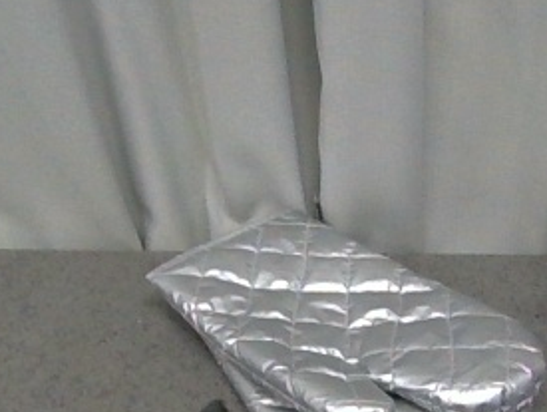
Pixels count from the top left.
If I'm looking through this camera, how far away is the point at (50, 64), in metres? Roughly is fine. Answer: 0.61 m.
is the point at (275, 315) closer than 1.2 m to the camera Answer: Yes.
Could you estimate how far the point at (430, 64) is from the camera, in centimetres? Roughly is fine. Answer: 60 cm.
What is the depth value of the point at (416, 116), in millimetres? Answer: 605 mm.
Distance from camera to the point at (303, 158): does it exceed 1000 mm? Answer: No.
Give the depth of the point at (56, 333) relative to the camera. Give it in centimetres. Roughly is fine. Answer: 58 cm.
